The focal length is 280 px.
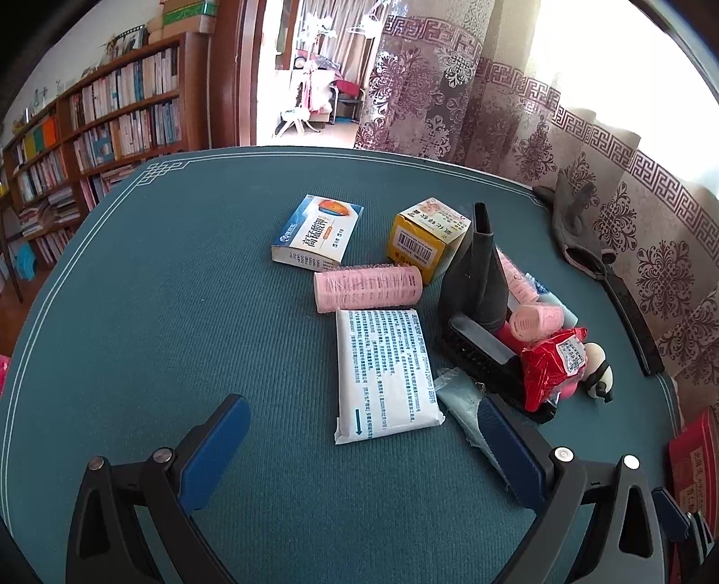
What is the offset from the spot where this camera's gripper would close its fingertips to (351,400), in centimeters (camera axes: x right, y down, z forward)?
(-0.6, 0.8, 0.6)

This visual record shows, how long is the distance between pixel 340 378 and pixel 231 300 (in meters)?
0.098

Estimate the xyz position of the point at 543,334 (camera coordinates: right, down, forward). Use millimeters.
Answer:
(119, 12, 156)

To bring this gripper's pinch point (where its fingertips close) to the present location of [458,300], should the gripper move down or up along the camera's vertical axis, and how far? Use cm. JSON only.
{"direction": "up", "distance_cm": 4.5}

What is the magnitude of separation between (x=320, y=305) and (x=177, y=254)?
145 mm

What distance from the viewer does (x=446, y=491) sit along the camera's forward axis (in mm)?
126

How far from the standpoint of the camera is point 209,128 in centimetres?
92.4

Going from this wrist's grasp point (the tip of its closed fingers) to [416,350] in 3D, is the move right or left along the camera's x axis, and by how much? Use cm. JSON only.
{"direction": "right", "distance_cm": 3.0}

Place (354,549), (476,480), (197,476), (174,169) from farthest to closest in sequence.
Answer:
(174,169), (476,480), (354,549), (197,476)

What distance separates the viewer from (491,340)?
157 millimetres

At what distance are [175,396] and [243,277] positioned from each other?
0.329 ft

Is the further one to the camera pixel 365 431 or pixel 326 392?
pixel 326 392

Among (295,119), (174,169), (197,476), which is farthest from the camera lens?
(295,119)

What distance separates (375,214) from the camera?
0.871 ft

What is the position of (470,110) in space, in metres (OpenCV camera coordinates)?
(0.201, -0.389, 0.388)

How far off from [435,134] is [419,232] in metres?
0.316

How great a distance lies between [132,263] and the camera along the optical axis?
0.183 m

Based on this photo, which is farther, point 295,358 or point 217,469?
point 295,358

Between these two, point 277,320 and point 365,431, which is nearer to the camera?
point 365,431

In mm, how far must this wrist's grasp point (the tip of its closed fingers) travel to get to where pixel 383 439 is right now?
36

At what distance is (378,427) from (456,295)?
0.092 meters

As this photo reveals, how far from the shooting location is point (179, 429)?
0.122 m

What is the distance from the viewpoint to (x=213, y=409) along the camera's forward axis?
0.440ft

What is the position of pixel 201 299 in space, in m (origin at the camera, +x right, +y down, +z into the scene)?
(-0.118, -0.012, 0.175)

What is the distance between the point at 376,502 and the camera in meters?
0.119

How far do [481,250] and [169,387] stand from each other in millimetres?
196

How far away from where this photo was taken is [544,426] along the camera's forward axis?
0.155 meters
